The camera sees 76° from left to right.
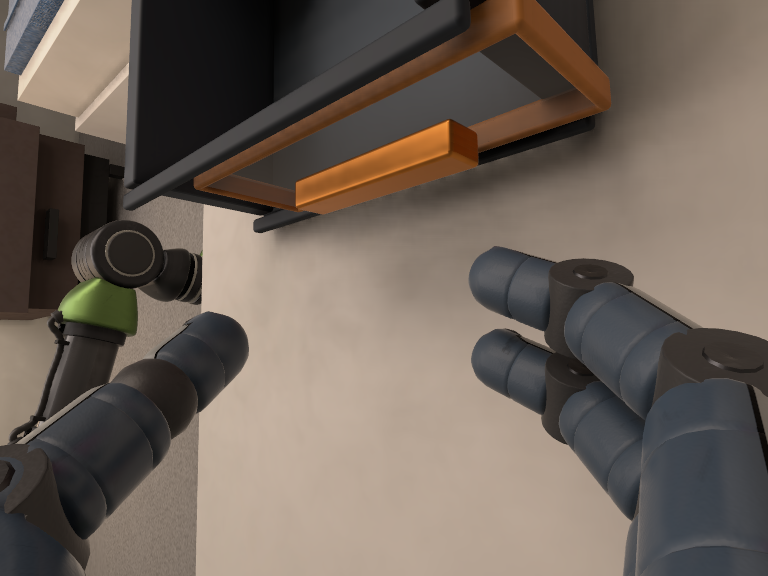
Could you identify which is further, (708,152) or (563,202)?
(563,202)

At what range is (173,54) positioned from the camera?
0.28 meters

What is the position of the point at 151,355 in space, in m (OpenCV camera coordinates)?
(-0.051, 0.015, 0.108)

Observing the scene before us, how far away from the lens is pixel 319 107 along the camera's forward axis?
6.22 inches

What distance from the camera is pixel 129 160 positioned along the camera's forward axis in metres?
0.26

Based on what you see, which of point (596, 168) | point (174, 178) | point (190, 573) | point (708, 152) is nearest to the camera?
point (708, 152)

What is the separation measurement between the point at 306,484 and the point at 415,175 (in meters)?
0.20

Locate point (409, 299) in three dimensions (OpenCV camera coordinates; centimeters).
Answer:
(1.3, 0.6, 24.6)

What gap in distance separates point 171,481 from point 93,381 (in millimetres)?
1958

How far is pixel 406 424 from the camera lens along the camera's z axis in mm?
242

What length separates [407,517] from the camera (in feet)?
0.78

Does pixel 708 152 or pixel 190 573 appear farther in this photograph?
pixel 190 573

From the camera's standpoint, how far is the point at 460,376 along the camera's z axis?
0.730 feet

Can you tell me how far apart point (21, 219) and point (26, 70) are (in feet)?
2.22

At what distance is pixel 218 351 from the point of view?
11.3cm

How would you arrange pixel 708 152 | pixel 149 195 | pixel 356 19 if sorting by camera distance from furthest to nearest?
pixel 356 19 → pixel 149 195 → pixel 708 152

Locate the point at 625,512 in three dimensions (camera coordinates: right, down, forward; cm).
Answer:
(4.3, 4.0, 8.8)

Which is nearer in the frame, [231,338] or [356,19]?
[231,338]

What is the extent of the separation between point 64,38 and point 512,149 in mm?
2155

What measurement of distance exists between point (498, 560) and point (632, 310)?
161mm

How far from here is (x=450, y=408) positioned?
22.5cm

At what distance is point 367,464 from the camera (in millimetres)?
258

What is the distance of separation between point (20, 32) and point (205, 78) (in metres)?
2.28
